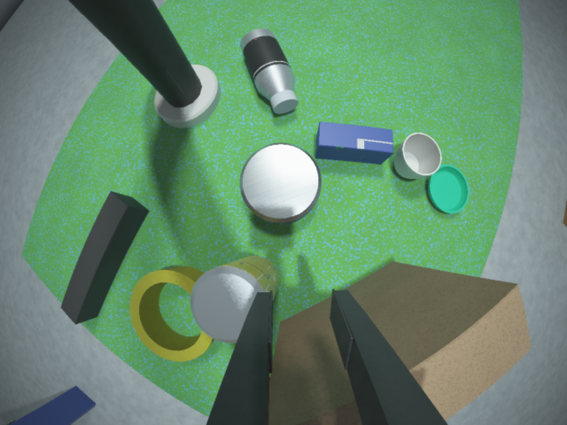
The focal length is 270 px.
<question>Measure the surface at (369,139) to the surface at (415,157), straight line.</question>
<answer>83 mm</answer>
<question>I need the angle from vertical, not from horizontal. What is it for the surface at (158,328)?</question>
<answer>0 degrees</answer>
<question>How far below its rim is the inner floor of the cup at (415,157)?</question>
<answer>44 mm</answer>
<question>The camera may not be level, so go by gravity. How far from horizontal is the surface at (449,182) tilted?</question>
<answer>0 degrees</answer>
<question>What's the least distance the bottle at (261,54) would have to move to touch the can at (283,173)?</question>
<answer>43 mm</answer>
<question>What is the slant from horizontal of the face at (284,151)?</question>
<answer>0 degrees</answer>
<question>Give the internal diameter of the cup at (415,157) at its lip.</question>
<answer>46 mm</answer>
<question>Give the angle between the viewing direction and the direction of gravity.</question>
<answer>6 degrees</answer>
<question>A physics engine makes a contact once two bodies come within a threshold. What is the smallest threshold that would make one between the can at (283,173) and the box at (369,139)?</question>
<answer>9 mm</answer>
